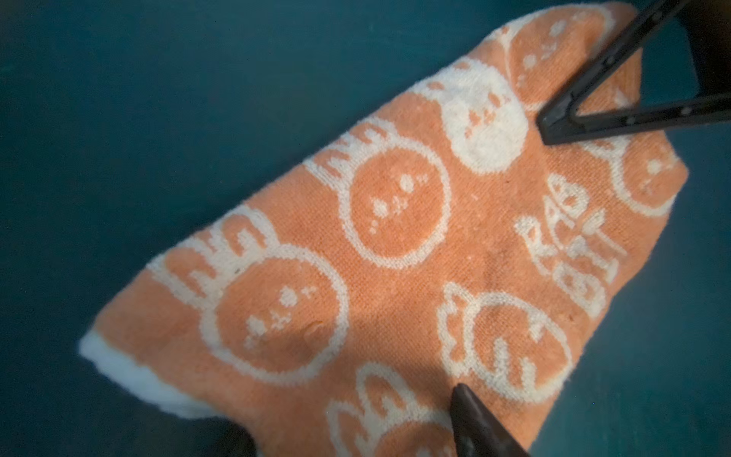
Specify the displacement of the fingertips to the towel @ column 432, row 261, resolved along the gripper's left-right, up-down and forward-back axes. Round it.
0.03 m right; 0.04 m up; 0.02 m forward
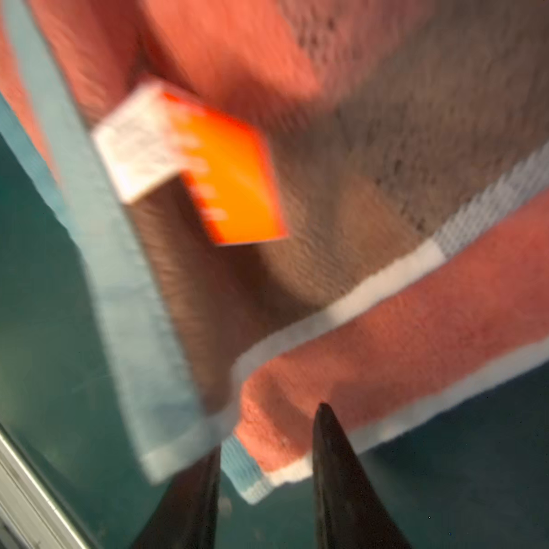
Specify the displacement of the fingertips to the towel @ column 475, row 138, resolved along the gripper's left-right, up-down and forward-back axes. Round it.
0.05 m right; 0.08 m up; 0.02 m forward
